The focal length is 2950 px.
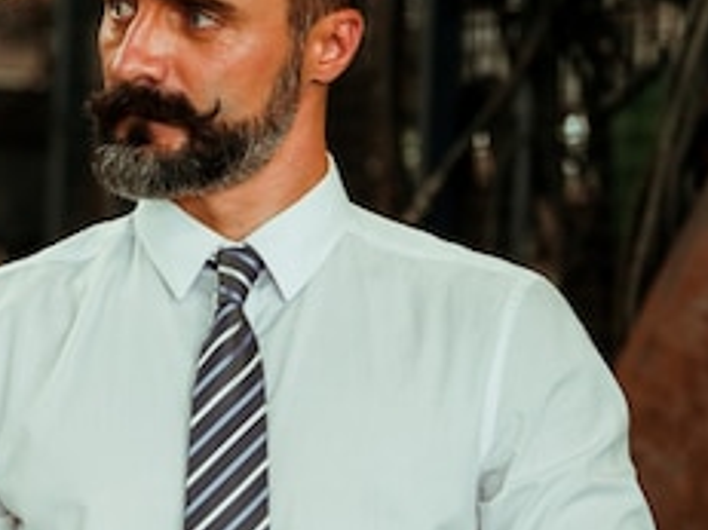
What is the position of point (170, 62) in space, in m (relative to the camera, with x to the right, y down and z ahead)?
(-0.16, -0.18, 2.58)

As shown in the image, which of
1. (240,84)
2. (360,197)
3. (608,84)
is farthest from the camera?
(360,197)

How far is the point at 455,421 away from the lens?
2.59m

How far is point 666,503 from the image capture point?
4030 mm

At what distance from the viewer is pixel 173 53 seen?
8.47 ft

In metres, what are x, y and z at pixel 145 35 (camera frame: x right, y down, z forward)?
(-0.18, -0.20, 2.58)

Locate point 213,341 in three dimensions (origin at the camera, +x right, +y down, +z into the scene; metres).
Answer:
(-0.13, 0.07, 2.65)

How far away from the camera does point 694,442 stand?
4.03m

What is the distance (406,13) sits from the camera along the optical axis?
20.0 feet

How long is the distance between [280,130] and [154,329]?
226mm

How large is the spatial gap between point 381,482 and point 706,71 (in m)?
2.09

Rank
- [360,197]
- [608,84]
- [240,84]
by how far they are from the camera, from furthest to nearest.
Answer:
[360,197], [608,84], [240,84]

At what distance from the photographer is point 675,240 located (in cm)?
454

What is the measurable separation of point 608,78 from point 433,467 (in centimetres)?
299

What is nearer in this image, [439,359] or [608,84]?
[439,359]

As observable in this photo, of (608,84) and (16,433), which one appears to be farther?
(608,84)

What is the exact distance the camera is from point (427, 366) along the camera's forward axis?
262cm

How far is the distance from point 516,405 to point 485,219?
3.31 meters

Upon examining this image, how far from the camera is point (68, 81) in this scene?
7826 mm

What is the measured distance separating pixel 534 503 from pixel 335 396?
0.21 m

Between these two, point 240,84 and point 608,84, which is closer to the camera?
point 240,84

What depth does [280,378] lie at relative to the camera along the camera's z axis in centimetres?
264
